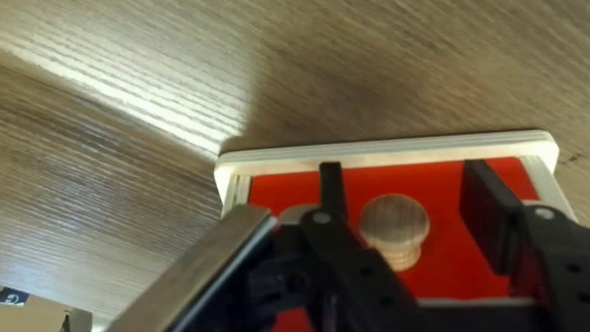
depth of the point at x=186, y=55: 0.19 m
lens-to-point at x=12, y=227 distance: 0.26 m
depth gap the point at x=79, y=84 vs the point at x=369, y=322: 0.12 m
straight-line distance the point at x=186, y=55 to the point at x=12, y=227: 0.15 m
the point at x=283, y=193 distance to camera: 0.20 m
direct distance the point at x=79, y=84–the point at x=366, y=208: 0.13 m
